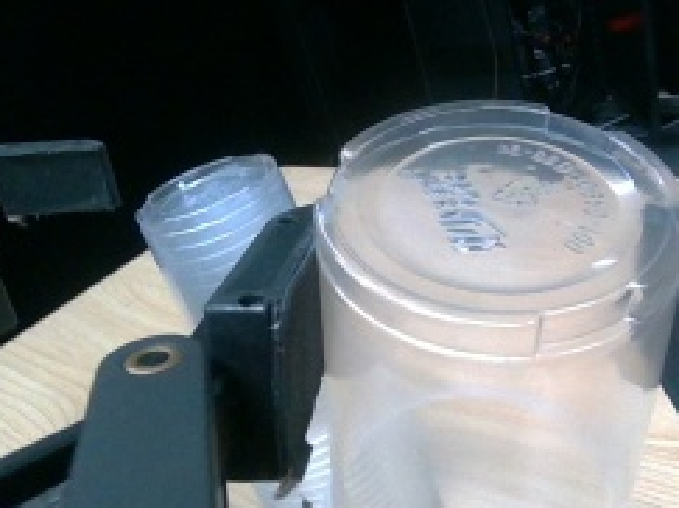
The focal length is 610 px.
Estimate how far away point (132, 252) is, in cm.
123.1
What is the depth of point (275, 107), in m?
1.529
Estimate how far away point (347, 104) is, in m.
1.657
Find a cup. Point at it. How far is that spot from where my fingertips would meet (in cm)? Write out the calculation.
Where the fingertips would meet: at (474, 258), depth: about 11.2 cm
Cup: at (202, 216), depth: about 19.6 cm
Ahead = object depth - fingertip depth = 19.6 - 11.2 = 8.4 cm
Right of the fingertips: about -8.1 cm
Down from the fingertips: about -0.9 cm
Straight-line distance = sqrt(ahead^2 + right^2 + down^2) = sqrt(8.4^2 + (-8.1)^2 + (-0.9)^2) = 11.7 cm
